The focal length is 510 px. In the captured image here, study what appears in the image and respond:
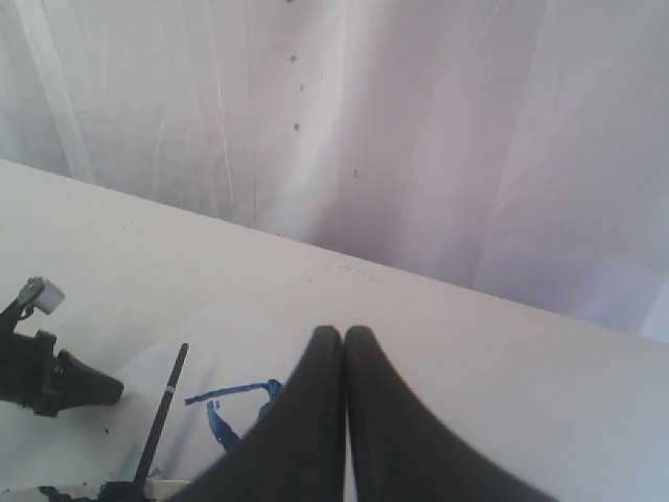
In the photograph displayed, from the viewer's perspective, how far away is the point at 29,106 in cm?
102.9

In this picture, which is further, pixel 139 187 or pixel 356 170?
pixel 139 187

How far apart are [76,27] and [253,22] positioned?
0.34 m

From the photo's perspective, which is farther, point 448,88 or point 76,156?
point 76,156

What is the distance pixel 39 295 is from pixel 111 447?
0.573ft

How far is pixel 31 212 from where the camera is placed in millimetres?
842

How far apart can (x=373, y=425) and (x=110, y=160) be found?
1.06 meters

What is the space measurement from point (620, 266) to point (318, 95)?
49.6 centimetres

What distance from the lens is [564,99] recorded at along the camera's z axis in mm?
635

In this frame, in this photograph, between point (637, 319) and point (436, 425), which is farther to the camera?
point (637, 319)

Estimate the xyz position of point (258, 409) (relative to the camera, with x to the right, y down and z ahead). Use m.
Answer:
(-0.084, 0.203, 0.582)

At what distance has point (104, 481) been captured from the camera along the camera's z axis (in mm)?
514

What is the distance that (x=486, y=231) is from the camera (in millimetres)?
785

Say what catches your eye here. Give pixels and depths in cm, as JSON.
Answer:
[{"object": "white curtain", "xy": [470, 157], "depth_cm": 72.4}]

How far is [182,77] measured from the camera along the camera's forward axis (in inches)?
33.24

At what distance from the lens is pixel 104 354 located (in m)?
0.63

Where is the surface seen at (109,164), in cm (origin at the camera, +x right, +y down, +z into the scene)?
(-44.8, -12.9, 103.6)

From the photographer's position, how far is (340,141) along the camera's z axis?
791 mm
